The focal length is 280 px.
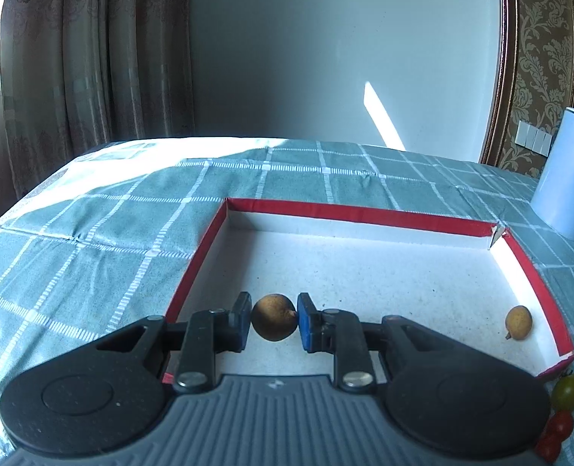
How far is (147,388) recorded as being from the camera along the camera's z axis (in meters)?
0.052

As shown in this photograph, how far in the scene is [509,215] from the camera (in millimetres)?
361

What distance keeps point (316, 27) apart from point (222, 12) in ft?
1.315

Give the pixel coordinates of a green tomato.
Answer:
(567, 396)

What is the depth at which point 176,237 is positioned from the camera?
269 millimetres

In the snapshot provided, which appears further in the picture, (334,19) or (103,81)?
(334,19)

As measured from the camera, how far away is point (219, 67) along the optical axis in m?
1.014

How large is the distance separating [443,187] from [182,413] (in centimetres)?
47.6

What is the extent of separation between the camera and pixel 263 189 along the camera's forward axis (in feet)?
1.195

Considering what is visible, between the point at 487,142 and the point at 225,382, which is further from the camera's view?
the point at 487,142

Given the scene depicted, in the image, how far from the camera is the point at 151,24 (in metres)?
0.760

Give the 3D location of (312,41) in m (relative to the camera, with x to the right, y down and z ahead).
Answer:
(0.100, -0.711, 0.876)

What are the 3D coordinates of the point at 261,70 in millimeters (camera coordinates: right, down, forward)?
(-97, -645, 984)

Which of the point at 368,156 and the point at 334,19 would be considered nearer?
the point at 368,156

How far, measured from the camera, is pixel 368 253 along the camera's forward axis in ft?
0.863

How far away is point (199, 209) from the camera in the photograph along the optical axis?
31.3cm

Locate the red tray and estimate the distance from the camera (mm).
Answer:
(359, 212), 274 mm

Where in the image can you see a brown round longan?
[274,318]

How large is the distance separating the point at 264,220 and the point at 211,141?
319mm

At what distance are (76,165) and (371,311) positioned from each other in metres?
0.556
